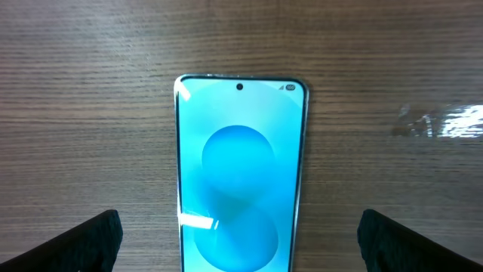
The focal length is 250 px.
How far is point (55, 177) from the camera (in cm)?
16.0
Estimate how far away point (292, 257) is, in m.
0.16
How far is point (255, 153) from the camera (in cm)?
14.5
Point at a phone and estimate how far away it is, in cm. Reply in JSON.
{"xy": [242, 112], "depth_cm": 14.0}
